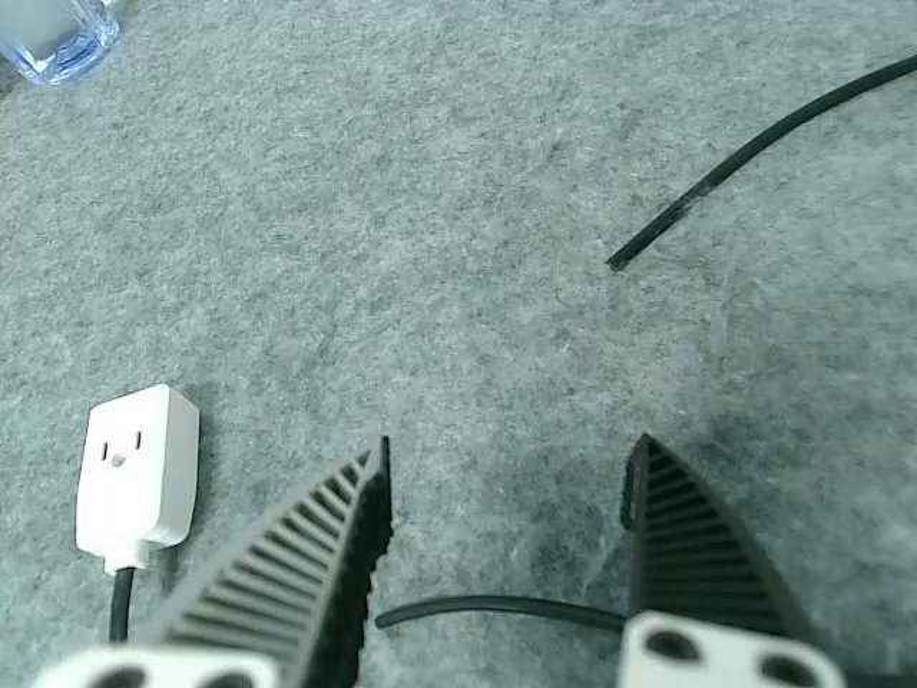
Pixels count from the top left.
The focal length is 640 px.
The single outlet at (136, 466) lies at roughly 176 millimeters from the camera.
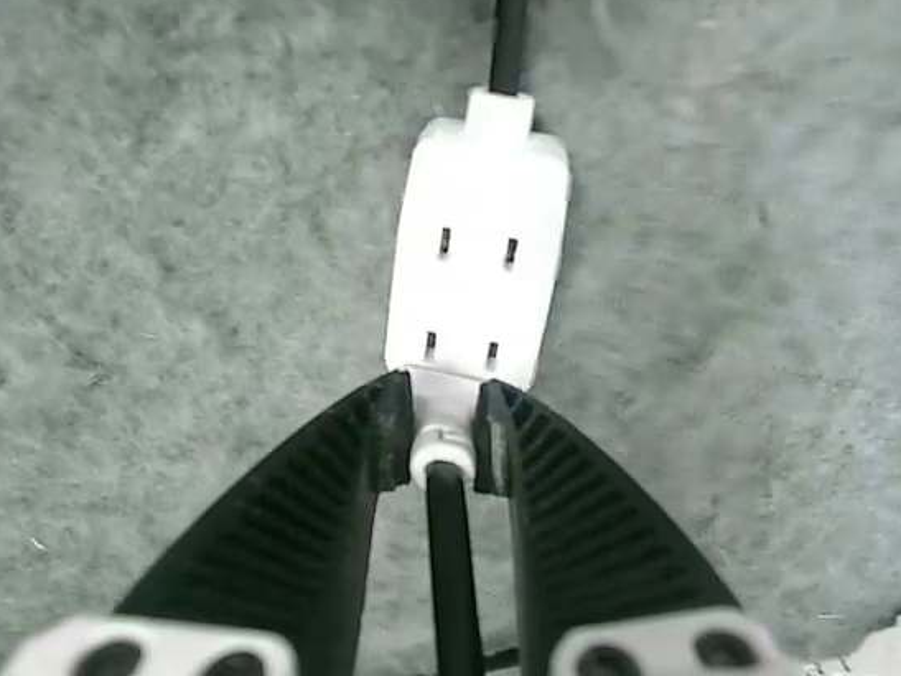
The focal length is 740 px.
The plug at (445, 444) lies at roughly 117 millimeters from the camera.
